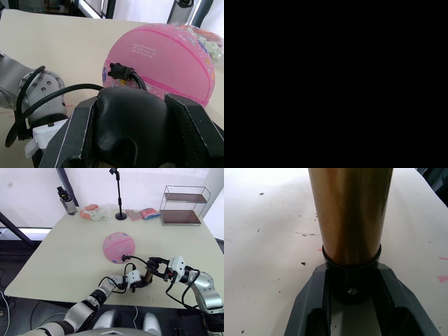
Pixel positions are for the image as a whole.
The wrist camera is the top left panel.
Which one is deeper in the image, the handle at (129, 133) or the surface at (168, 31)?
the surface at (168, 31)
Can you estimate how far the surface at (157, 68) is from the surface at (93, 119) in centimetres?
17.2 centimetres
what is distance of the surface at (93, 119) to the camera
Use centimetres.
7.5 centimetres
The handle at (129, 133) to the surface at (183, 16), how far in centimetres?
85.9 centimetres
